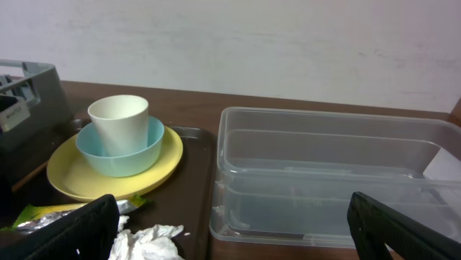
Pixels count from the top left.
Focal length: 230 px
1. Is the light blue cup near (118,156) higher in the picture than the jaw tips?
Yes.
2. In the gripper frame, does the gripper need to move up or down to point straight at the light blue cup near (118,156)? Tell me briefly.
It's down in the gripper's frame.
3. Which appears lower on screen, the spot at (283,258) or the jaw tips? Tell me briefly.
The spot at (283,258) is lower in the image.
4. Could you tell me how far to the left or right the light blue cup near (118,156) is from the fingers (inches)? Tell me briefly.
For the light blue cup near (118,156): 6.1 inches left.
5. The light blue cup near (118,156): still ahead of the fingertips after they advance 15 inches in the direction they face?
No
